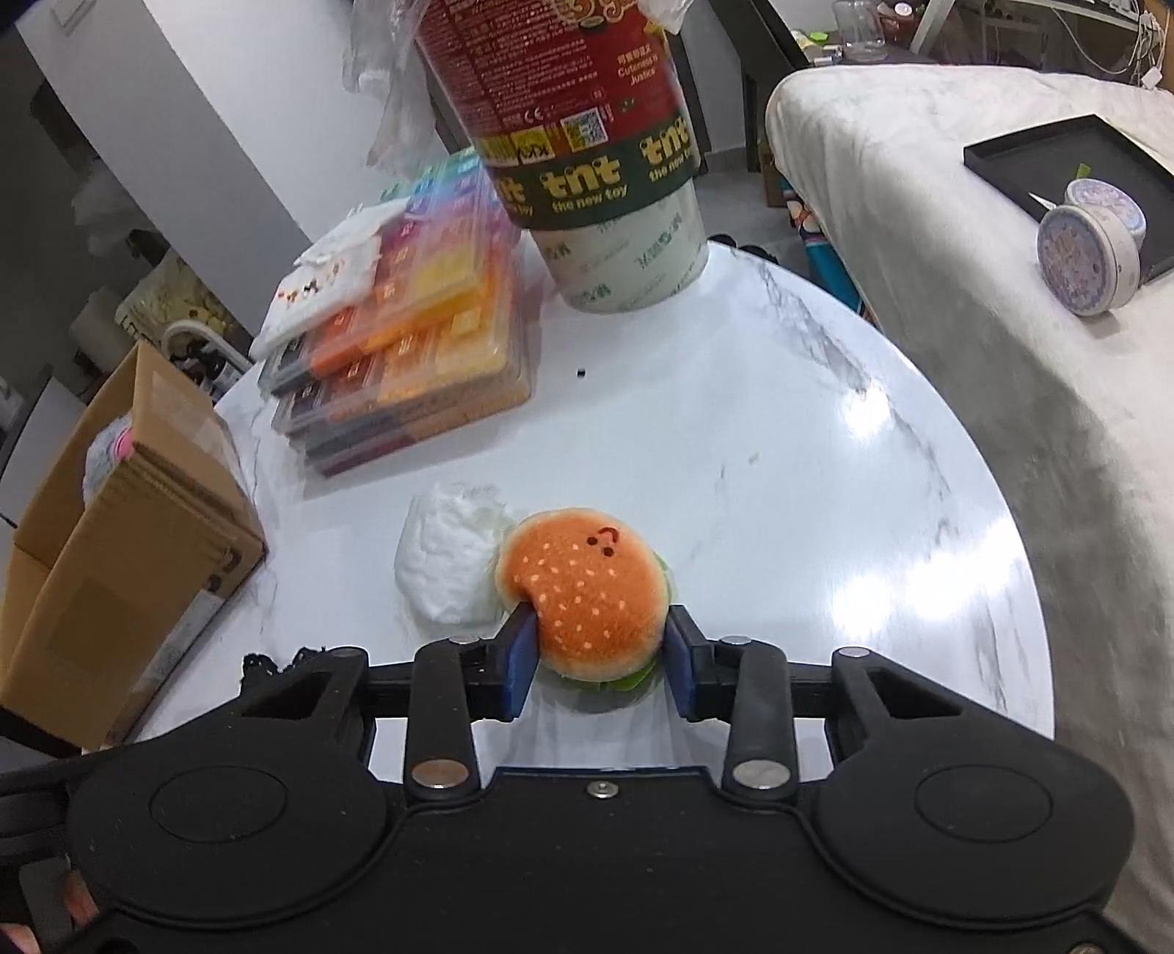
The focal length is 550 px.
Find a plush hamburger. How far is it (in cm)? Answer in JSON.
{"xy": [593, 581], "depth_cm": 12.6}
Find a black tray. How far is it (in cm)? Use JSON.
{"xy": [996, 160], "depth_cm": 58.2}
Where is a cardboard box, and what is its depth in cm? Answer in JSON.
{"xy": [152, 548], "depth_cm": 18.8}
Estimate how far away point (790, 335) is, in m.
0.219
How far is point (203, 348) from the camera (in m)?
0.846
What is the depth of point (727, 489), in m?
0.190
